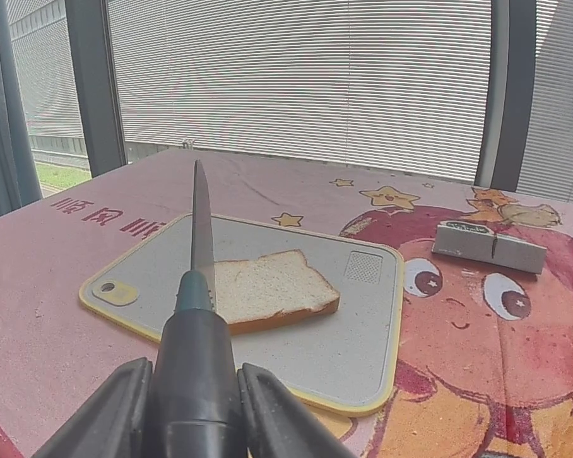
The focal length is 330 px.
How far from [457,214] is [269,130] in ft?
2.600

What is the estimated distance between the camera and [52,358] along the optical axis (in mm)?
185

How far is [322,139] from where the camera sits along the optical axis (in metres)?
1.051

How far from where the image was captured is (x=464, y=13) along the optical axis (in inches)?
28.90

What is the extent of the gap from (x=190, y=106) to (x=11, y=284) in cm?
107.0

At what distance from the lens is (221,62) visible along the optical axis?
103.6 cm

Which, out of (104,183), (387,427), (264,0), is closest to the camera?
(387,427)

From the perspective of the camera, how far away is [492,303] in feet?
0.900

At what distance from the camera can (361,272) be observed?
0.305m

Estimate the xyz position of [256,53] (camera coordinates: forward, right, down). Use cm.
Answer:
(98.3, -7.7, -56.8)

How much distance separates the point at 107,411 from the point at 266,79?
1.092m

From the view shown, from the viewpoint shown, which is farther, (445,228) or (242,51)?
(242,51)

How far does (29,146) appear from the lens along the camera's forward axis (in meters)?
1.397

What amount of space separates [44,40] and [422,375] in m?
2.013

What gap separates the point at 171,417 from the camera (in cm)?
6.4

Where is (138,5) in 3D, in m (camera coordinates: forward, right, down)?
(1.022, -0.540, -0.887)

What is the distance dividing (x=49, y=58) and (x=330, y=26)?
4.816 ft

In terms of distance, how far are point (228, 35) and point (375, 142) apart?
0.597m

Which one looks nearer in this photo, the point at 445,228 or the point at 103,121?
the point at 445,228

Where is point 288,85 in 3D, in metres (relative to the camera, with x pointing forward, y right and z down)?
(1.000, 0.021, -0.454)

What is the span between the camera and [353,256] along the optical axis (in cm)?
32.9

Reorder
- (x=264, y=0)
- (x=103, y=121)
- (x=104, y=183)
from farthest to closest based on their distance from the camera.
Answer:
1. (x=103, y=121)
2. (x=264, y=0)
3. (x=104, y=183)

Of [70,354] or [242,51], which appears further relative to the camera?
[242,51]
